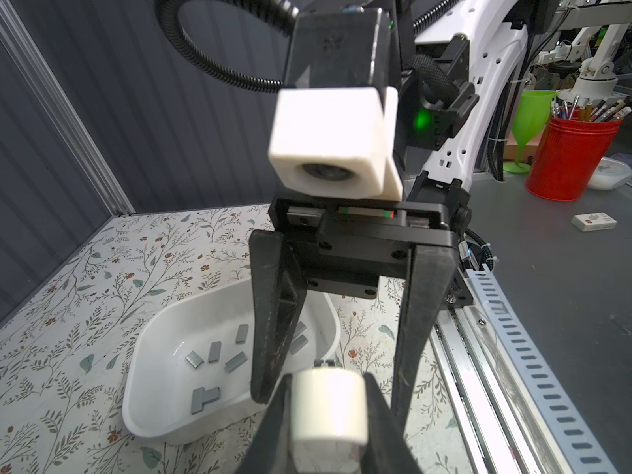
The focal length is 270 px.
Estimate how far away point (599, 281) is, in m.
0.417
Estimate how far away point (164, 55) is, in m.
0.558
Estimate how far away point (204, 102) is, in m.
0.612
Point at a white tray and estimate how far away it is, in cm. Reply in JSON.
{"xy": [203, 320], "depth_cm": 40.1}
